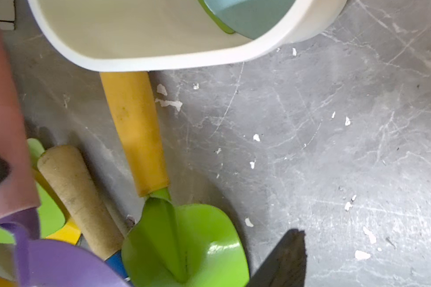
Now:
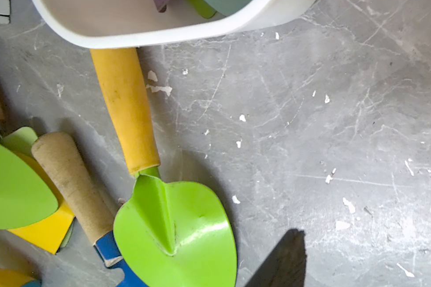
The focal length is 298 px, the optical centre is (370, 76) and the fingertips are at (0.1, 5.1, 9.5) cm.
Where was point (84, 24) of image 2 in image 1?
[90, 44]
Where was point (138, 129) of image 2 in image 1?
[148, 149]
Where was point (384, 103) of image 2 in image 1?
[410, 128]
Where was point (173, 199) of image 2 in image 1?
[183, 223]
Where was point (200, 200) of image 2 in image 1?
[212, 224]
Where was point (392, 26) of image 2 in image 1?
[420, 45]
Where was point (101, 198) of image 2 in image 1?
[109, 216]
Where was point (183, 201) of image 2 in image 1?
[194, 224]
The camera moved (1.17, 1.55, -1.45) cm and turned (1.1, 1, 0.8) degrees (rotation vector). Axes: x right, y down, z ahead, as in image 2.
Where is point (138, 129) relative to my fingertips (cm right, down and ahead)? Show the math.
In image 1: (148, 149)
Lens distortion: small
Without the rotation = (148, 149) rotated by (-1.1, -1, -0.8) degrees = (140, 159)
Parallax in y = 159 - 129 = 30 px
Pixels from centre = 159 - 76 = 83 px
Depth = (focal length · move down - pixels from centre · move ahead) / parallax = (298 · 1.55 - 83 · (-1.45)) / 30 = (461.9 - (-120.35)) / 30 = 582.25 / 30 = 19.4 cm
Right of the camera ≈ -15.2 cm
Down from the camera ≈ 3.2 cm
From the fingertips = (right, down, depth) - fingertips = (-15.2, 3.2, 19.4) - (0.1, 5.1, 9.5) = (-15.3, -1.9, 9.9) cm
Would closing now pinch that exact spot? no
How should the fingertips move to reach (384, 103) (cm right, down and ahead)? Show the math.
In image 1: (410, 128)
Lens distortion: small
Without the rotation = (410, 128) rotated by (-1.1, -1, -0.8) degrees = (406, 133)
Parallax in y = 133 - 103 = 30 px
Pixels from centre = 133 - 76 = 57 px
Depth = (focal length · move down - pixels from centre · move ahead) / parallax = (298 · 1.55 - 57 · (-1.45)) / 30 = (461.9 - (-82.65)) / 30 = 544.55 / 30 = 18.2 cm
Right of the camera ≈ 0.9 cm
Down from the camera ≈ 1.5 cm
From the fingertips = (right, down, depth) - fingertips = (0.9, 1.5, 18.2) - (0.1, 5.1, 9.5) = (0.8, -3.6, 8.7) cm
Would closing now pinch that exact spot? no
